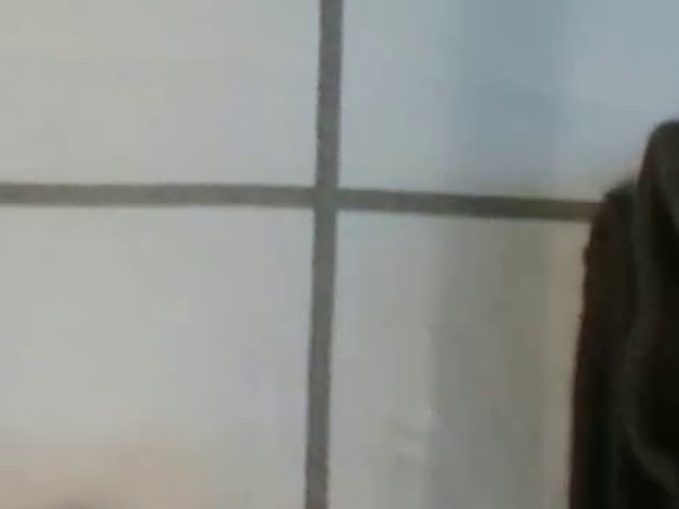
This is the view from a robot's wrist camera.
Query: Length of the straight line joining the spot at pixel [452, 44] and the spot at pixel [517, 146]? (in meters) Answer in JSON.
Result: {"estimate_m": 0.013}
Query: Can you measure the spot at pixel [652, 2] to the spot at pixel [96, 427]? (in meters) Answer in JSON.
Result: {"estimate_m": 0.073}
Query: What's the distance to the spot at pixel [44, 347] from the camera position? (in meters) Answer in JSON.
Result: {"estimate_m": 0.132}
